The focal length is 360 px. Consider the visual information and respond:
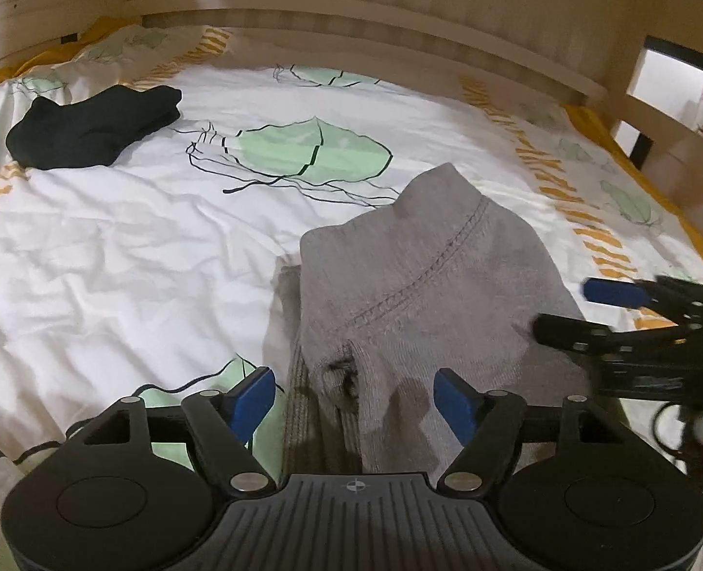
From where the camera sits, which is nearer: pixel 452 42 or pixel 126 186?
pixel 126 186

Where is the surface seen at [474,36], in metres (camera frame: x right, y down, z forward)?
(0.409, -0.836, 0.947)

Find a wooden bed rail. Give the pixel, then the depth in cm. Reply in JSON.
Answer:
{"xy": [359, 31], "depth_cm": 98.9}

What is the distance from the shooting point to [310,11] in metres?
0.92

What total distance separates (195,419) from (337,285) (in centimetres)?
12.0

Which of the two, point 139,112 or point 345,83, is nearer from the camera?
point 139,112

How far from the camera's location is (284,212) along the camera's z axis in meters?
0.33

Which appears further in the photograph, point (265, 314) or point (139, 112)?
point (139, 112)

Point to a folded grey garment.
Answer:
(422,284)

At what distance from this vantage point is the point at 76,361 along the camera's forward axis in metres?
0.17

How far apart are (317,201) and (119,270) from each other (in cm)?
20.3

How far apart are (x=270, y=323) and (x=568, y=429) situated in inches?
7.68

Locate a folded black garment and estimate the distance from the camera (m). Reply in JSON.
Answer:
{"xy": [92, 124], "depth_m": 0.346}

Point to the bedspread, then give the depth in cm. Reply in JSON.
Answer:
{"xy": [116, 240], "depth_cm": 26.3}

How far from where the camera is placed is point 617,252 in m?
0.42

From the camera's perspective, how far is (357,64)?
0.88 meters

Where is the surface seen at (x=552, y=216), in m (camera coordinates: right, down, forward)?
(0.284, -0.099, 0.450)

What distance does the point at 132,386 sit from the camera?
17.1 cm

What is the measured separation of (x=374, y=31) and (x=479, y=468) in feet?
4.19

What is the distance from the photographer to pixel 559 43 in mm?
933

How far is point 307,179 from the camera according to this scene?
40.0cm
